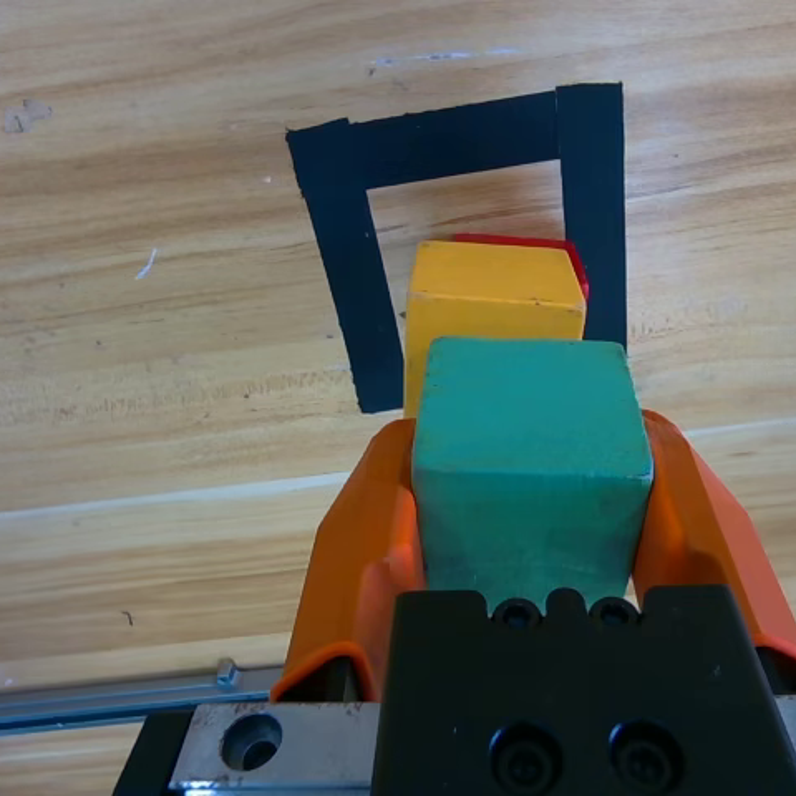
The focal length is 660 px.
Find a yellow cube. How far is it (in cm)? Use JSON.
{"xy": [496, 315], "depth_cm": 14.6}
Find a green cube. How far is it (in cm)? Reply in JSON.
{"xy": [528, 471], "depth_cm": 10.9}
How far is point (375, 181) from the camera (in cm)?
20.7
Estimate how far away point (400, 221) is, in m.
0.214
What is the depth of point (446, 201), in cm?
21.0
